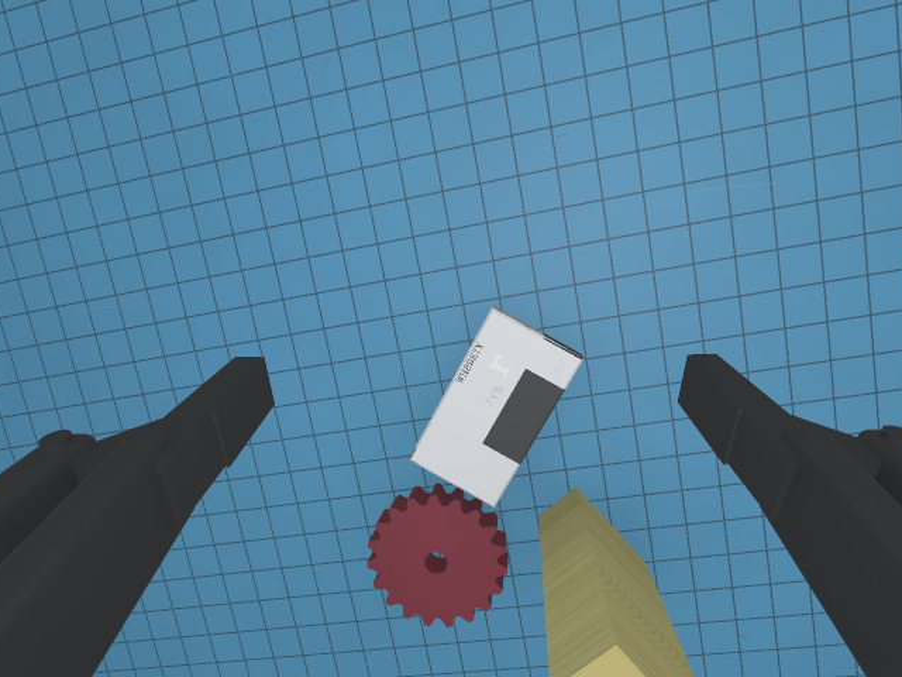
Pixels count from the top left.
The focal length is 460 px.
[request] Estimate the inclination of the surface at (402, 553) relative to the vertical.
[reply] Approximately 90°.
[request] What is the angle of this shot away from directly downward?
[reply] Approximately 12°.
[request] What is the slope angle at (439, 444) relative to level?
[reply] Approximately 0°.
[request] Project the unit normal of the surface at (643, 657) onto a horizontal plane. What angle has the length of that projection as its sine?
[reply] Approximately 90°.
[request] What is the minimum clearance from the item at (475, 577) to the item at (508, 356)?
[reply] Approximately 0.4 cm.
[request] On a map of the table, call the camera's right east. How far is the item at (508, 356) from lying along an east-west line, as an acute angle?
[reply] Approximately 62°.
